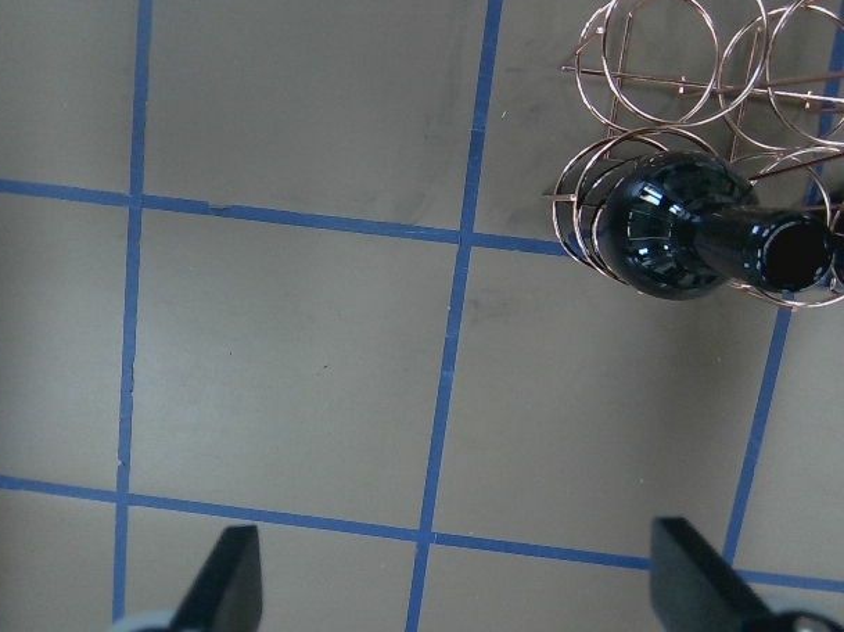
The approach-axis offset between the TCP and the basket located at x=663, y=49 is 0.300 m.
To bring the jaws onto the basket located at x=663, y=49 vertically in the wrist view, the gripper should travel 0.204 m up.
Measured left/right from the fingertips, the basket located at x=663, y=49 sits 0.166 m right.
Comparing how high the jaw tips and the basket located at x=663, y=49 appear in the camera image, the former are lower.
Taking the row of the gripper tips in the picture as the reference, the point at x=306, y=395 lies above it.
